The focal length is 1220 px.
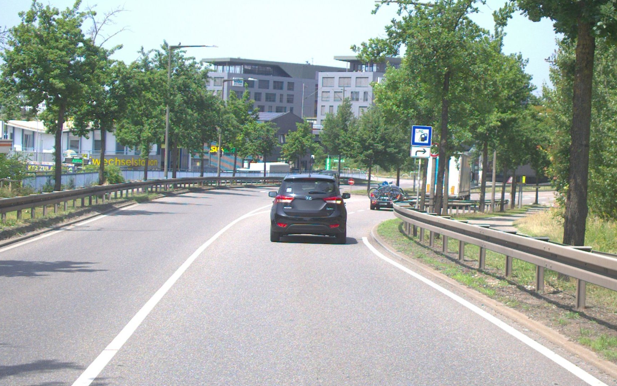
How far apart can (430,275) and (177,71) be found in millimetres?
48112

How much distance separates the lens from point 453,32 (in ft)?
88.7

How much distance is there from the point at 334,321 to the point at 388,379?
11.2ft

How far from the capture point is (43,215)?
105 feet

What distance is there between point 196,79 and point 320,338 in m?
66.9

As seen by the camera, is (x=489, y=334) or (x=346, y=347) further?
(x=489, y=334)

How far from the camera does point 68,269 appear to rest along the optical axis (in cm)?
1861

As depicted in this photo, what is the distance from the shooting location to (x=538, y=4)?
1546 cm

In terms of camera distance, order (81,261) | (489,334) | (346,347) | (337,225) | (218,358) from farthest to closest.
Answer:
(337,225) > (81,261) > (489,334) > (346,347) > (218,358)

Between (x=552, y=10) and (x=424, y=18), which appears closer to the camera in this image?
(x=552, y=10)

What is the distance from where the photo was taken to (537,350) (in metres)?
10.9

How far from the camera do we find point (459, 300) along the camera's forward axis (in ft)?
49.7

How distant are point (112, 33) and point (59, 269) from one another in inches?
948

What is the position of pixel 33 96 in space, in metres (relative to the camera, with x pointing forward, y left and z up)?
(40.66, 9.16, 3.20)

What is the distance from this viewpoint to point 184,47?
232 ft

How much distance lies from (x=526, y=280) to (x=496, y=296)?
6.31 feet

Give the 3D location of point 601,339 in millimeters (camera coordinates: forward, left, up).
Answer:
(11191, -2690, -1333)

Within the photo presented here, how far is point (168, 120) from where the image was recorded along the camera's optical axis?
64.8 metres

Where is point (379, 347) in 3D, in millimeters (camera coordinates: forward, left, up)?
(11019, -641, -1383)

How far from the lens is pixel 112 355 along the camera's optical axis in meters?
10.1

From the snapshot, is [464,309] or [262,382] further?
[464,309]

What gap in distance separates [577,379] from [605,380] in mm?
208

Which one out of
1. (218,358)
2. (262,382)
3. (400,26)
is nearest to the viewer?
(262,382)
